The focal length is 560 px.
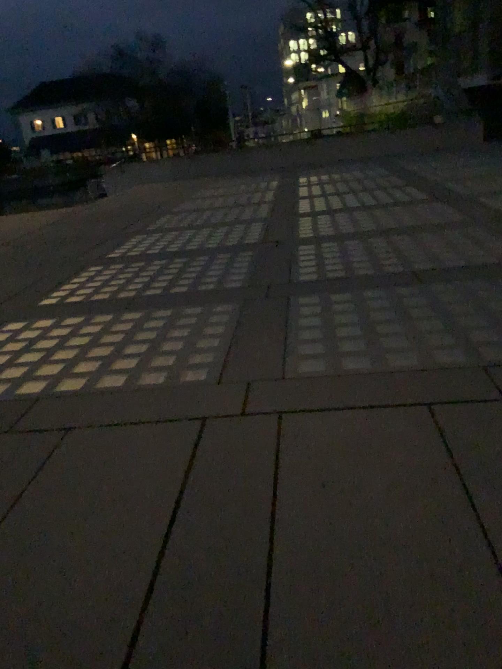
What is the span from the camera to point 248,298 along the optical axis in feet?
15.6

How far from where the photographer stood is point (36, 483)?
2549mm

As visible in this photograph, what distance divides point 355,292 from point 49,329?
2.56 meters

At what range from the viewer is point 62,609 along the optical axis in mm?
1828

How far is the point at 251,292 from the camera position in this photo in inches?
192

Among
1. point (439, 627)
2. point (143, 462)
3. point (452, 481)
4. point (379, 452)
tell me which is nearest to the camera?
point (439, 627)

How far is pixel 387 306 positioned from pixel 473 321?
2.23 ft

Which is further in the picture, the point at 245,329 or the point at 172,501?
the point at 245,329

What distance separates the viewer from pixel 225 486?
235 centimetres

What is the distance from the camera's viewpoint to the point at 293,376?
3.27 metres

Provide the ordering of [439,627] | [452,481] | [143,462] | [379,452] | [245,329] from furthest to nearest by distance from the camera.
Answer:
1. [245,329]
2. [143,462]
3. [379,452]
4. [452,481]
5. [439,627]

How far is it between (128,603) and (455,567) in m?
1.06

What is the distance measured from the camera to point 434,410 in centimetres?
271

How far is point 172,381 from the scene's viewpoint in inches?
135

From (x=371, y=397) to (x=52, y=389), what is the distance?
199cm

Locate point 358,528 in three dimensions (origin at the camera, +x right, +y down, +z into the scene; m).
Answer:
(0.39, 0.73, 2.01)

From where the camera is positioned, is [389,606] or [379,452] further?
[379,452]

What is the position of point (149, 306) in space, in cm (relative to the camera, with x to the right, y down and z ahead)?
(-89, -19, 493)

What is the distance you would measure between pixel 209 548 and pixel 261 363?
5.34 feet

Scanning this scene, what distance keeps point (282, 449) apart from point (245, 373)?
0.90 metres

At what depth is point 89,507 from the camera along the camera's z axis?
2328mm

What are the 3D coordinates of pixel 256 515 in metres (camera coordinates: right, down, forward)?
(0.02, 0.72, 2.15)

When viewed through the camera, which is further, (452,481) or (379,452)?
(379,452)
